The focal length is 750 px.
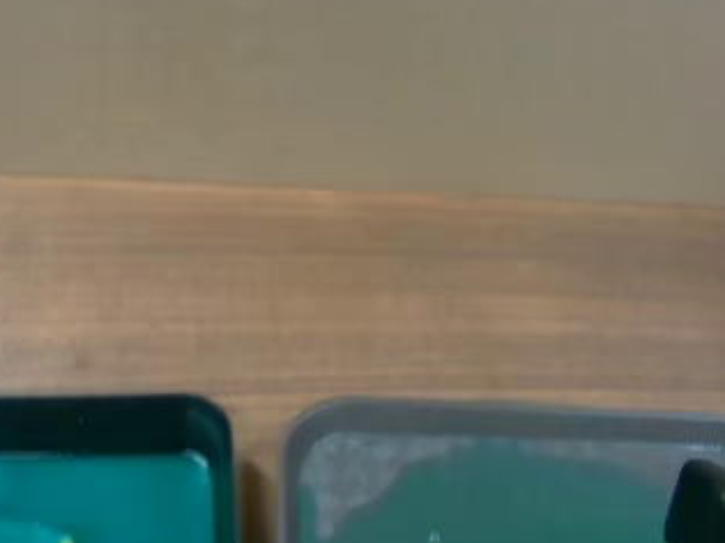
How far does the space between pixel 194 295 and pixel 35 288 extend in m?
0.105

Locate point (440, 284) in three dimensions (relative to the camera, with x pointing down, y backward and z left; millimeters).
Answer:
(9, -554, -56)

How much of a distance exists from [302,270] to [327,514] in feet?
0.662

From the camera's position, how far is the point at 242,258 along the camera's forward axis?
1.771ft

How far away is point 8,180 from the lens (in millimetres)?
569

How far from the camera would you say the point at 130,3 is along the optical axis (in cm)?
50.5

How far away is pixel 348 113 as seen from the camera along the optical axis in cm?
59.0

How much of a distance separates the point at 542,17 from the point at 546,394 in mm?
280

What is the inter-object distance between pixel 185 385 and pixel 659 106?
17.66 inches

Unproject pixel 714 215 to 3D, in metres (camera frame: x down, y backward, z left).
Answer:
(-0.052, -0.695, -0.314)

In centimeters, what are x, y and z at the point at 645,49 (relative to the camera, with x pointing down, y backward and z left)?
(-17.4, -59.5, -22.0)

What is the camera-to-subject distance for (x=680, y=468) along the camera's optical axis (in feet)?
1.470

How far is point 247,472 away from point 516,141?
37.0 centimetres

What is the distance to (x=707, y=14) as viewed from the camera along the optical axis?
585 mm

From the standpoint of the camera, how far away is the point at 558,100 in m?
0.612

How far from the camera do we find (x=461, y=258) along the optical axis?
58.1cm

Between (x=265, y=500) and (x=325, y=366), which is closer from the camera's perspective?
(x=265, y=500)

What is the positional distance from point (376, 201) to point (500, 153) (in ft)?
0.369

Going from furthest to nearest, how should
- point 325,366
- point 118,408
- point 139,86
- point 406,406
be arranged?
point 139,86
point 325,366
point 406,406
point 118,408

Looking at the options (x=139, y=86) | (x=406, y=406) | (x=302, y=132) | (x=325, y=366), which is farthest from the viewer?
(x=302, y=132)

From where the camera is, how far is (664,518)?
1.372ft

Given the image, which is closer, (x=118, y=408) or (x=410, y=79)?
(x=118, y=408)

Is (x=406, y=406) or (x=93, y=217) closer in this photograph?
(x=406, y=406)
